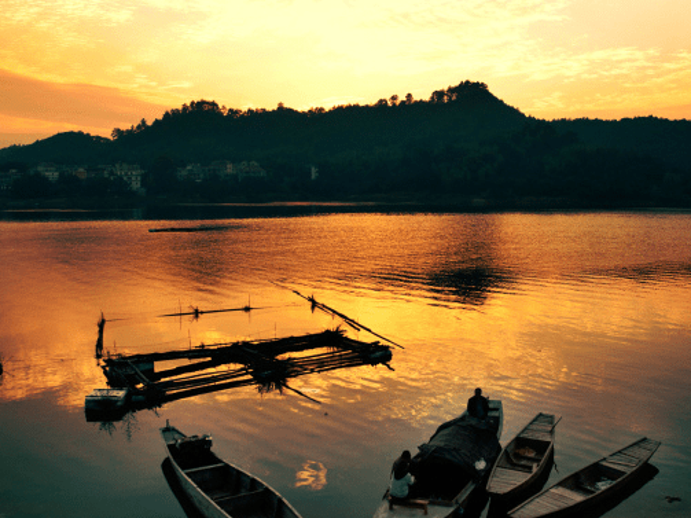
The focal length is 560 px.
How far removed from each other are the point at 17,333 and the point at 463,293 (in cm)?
3952

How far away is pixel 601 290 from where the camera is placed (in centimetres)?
5668

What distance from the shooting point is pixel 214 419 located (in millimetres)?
25952

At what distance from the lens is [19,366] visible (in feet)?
114

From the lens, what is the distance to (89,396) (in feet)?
87.0

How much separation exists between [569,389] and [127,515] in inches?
853

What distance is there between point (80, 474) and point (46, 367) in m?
15.6

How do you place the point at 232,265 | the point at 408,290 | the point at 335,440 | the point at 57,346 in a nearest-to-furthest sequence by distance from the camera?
the point at 335,440
the point at 57,346
the point at 408,290
the point at 232,265

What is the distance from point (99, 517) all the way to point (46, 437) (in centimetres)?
791

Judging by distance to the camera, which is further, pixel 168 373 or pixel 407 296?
pixel 407 296

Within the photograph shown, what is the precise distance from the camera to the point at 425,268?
7472cm

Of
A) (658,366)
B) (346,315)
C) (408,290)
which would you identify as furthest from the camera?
(408,290)

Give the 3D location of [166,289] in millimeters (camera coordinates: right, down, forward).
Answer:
(-19099, 3265, 60334)

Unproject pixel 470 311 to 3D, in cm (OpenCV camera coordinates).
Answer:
(1085, 454, 4825)

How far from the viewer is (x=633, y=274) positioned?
67.2 meters

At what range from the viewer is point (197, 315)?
4580 centimetres

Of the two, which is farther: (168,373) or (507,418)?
(168,373)

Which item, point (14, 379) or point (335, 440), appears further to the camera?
point (14, 379)

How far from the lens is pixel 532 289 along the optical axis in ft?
192

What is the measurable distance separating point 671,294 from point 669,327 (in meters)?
14.8

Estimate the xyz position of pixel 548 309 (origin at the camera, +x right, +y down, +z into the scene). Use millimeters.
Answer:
(17753, 4454, 48412)

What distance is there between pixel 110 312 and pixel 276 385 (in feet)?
83.7

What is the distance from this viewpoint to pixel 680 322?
4375cm
